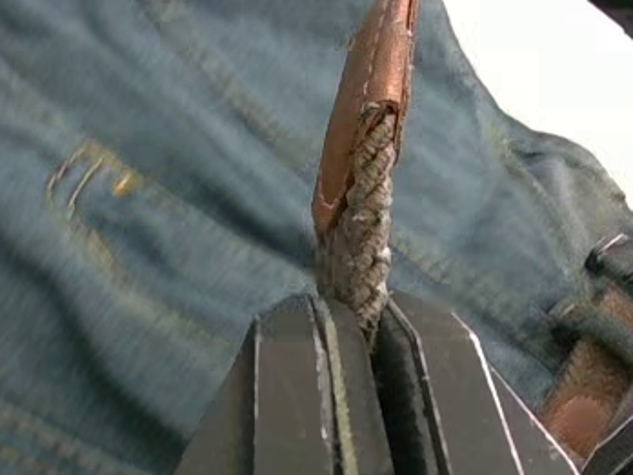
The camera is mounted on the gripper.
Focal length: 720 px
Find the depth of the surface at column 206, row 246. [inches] around 7.9 in
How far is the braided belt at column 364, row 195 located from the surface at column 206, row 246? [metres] around 0.120 m
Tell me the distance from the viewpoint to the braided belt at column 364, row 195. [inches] around 3.4 in
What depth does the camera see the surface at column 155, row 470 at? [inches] around 6.0 in
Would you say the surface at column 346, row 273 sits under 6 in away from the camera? yes
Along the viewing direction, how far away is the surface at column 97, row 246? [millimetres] around 181 mm
